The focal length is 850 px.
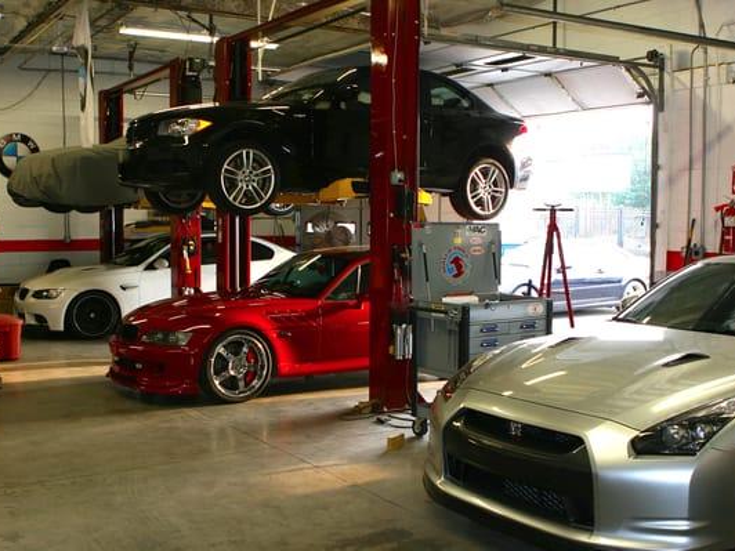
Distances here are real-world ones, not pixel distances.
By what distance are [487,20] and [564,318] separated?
4589mm

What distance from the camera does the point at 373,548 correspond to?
3902mm

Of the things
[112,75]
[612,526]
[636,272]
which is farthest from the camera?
[112,75]

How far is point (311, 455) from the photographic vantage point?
5.53 m

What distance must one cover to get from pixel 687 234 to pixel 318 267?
617 cm

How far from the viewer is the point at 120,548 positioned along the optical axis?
3883mm

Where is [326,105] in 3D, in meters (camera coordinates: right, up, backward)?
(-0.36, 1.48, -7.42)

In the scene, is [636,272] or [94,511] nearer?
[94,511]

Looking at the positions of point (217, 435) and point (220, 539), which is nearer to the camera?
point (220, 539)

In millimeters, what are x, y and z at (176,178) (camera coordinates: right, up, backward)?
(-1573, 795, -6957)

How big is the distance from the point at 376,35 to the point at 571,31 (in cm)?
706

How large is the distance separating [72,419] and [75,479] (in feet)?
5.64

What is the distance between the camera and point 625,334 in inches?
165

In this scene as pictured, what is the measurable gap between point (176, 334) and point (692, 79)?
812 centimetres

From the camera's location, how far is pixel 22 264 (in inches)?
579

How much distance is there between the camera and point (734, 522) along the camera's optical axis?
10.1 feet

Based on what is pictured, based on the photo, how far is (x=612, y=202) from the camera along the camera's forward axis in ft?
47.7

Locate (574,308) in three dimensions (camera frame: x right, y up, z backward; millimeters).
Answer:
(3182, -511, -13161)

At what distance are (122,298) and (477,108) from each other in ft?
18.1

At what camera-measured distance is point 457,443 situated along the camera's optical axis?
3650 mm

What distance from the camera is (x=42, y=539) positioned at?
400 cm

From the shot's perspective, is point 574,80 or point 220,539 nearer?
point 220,539

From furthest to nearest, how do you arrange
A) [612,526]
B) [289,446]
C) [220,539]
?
[289,446], [220,539], [612,526]
